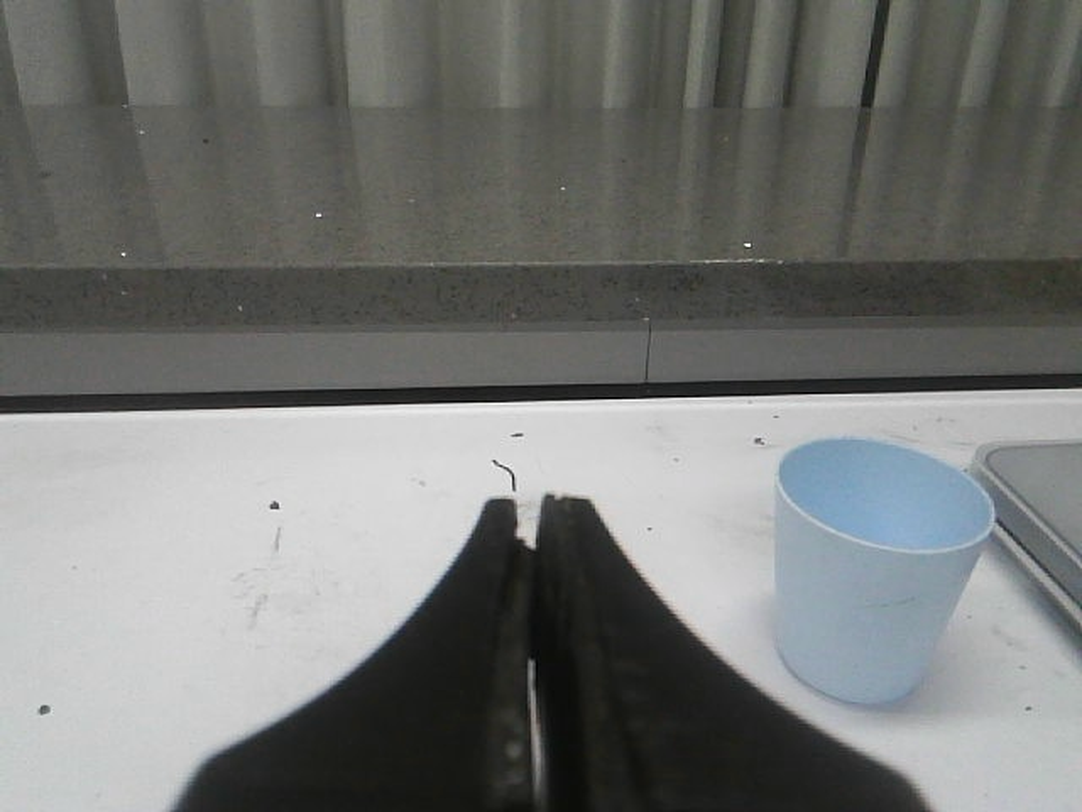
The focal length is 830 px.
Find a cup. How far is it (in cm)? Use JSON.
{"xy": [879, 567], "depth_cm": 28.3}
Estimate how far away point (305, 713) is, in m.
0.07
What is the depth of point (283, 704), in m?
0.32
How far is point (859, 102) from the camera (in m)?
1.12
